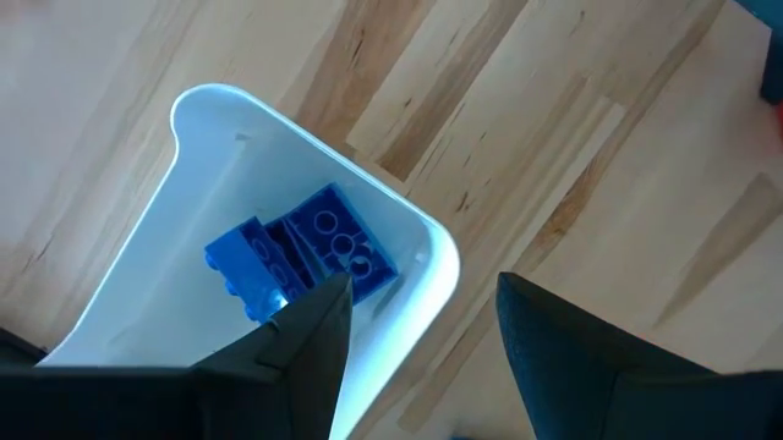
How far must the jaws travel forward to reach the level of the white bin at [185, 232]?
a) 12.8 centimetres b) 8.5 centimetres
a
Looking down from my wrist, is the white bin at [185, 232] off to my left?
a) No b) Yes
b
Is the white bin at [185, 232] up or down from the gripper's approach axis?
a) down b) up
a
